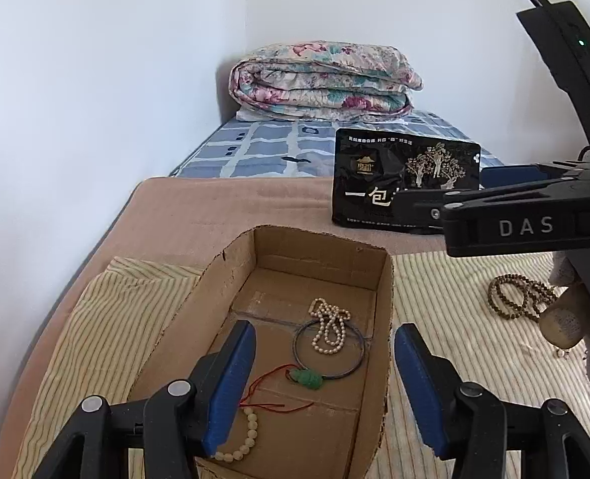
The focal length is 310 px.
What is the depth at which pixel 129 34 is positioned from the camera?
44.4 centimetres

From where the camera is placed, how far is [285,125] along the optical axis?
3.550 feet

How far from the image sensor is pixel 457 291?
0.352 m

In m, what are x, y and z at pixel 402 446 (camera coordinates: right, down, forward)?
(0.085, 0.171, 0.202)

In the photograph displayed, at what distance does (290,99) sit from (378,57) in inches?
14.56

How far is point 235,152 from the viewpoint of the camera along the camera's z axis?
846 mm

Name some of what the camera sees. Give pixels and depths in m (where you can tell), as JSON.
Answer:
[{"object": "dark ring bangle", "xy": [341, 375]}, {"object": "cardboard box", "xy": [375, 315]}, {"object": "pearl necklace", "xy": [329, 327]}, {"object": "thin red cord", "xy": [278, 409]}, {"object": "striped cloth", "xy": [463, 315], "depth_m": 0.318}, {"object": "green pendant", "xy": [307, 379], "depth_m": 0.256}]

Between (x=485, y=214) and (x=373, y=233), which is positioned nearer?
(x=485, y=214)

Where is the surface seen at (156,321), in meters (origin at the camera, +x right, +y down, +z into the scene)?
(-0.155, 0.088, 0.311)

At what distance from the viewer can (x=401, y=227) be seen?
46.6 centimetres

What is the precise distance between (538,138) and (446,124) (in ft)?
3.112

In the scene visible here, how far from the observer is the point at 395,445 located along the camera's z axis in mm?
204

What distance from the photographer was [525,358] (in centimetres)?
25.5

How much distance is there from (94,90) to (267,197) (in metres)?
0.377

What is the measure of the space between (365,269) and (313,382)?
0.145 metres

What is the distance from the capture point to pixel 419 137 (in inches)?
16.51

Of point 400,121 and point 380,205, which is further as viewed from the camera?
point 400,121

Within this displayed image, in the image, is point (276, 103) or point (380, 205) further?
point (276, 103)
